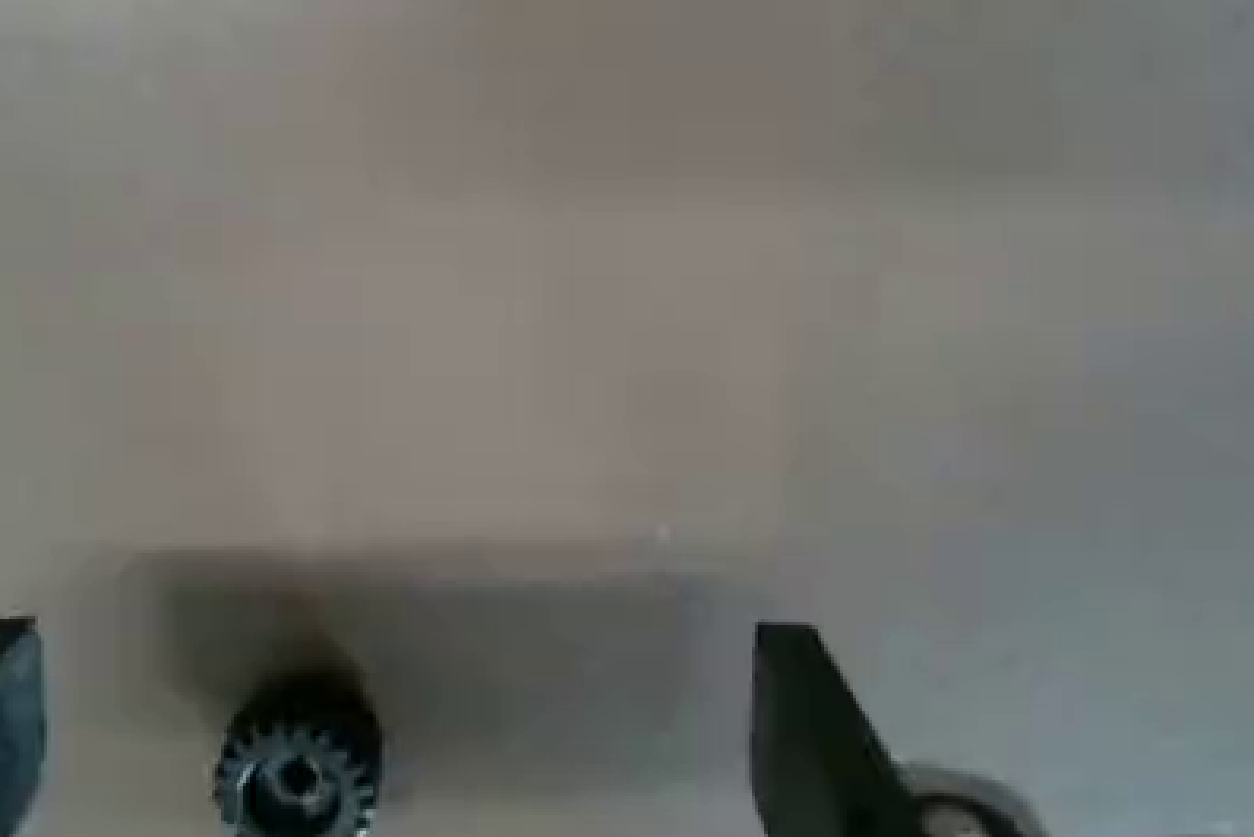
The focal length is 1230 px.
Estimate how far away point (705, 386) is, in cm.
15.5
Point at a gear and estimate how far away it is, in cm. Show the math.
Pixel: (298, 762)
Edges: (219, 767), (380, 767)
Size in pixels = 380 - 219 = 161 px
Real size ≈ 2.1 cm
Distance from the camera = focal length * real size / size in pixels = 1230 * 2.1 / 161 = 16.0 cm
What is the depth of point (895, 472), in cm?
15.6
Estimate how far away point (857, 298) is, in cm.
15.1
